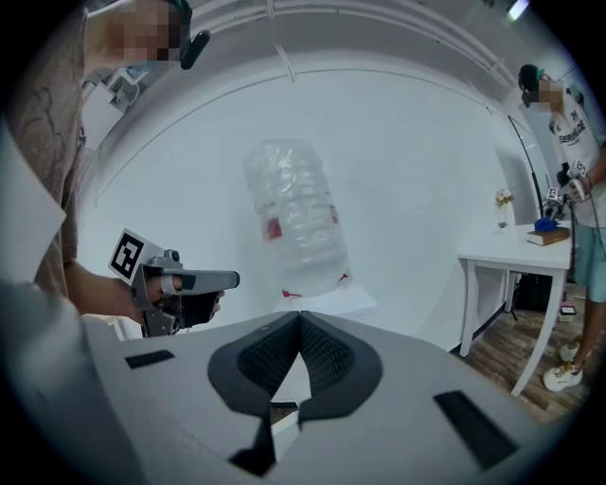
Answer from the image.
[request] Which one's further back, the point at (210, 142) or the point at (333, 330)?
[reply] The point at (210, 142).
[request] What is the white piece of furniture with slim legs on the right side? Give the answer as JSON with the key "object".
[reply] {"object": "table"}
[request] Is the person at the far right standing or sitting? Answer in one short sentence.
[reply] The person at the far right is standing.
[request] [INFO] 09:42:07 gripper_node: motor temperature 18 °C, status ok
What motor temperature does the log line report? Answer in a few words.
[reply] 18 °C
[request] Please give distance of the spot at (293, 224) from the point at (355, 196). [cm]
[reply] About 39.7 cm.
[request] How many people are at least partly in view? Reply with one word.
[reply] Two
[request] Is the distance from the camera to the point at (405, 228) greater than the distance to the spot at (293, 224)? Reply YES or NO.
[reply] YES.
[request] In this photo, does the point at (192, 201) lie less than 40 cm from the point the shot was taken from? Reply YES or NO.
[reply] NO.
